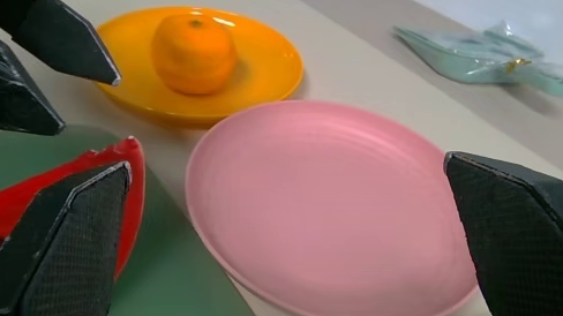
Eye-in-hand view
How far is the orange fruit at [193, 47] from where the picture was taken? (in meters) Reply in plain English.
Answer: The depth of the orange fruit at [193, 47] is 0.370 meters.
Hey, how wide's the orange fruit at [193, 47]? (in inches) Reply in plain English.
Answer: Edge to edge, the orange fruit at [193, 47] spans 2.9 inches.
